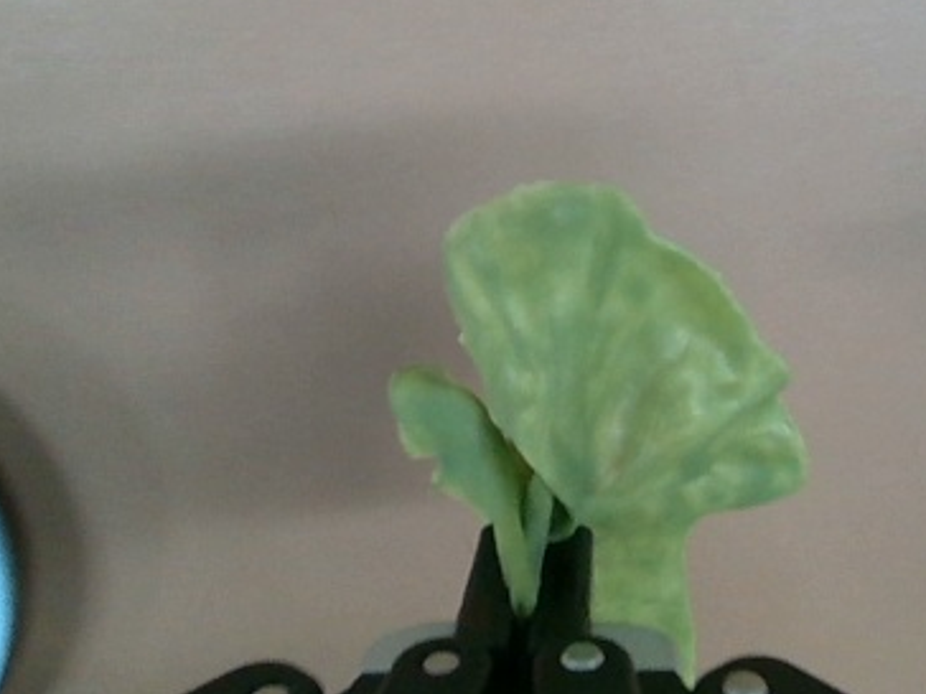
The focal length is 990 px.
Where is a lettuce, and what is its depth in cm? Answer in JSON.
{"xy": [609, 377], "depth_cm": 15.2}
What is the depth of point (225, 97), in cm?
35.0
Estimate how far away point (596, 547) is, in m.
0.153
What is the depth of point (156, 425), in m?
0.376
